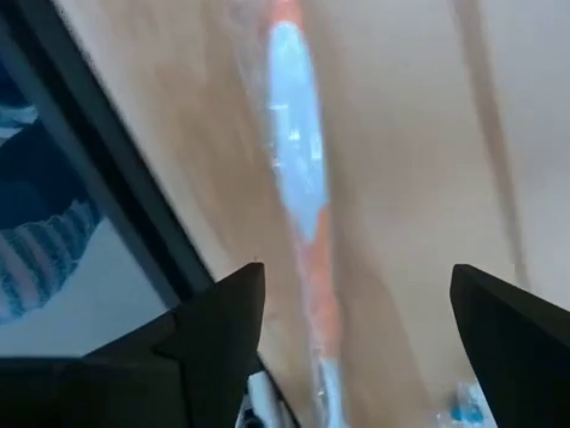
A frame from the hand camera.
(1) How distant is the toothbrush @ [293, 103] from the gripper fingertips (millimetres)? Roughly is fine. Say it as you would aloud.
Solution: fifty-three millimetres
(2) What is the depth gap between the gripper fingertips and the orange accent @ [323, 303], along the approach direction only (millimetres)? Roughly is fine. Say it as you would aloud.
Solution: twenty millimetres
(3) Report the horizontal and vertical correction that brings the gripper in line with the orange accent @ [323, 303]. In millimetres, please. Roughly is fine. Say it as you would aloud.
Solution: ten millimetres left; twenty-one millimetres down
